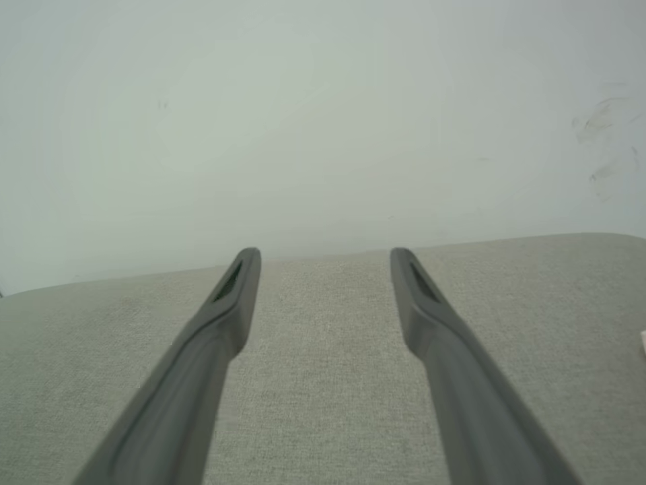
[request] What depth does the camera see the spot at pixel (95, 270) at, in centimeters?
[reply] Roughly 79.1 cm from the viewpoint.
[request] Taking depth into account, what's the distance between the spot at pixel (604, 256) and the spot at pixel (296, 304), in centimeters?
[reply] Close to 36.5 cm.
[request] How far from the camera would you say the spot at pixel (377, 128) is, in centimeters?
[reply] The spot at pixel (377, 128) sits about 57.9 cm away.
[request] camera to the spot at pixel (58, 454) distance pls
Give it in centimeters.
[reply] 25.1 cm or so.
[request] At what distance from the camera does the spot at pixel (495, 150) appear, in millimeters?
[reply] Approximately 573 mm.
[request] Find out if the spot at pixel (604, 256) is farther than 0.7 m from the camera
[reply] nope
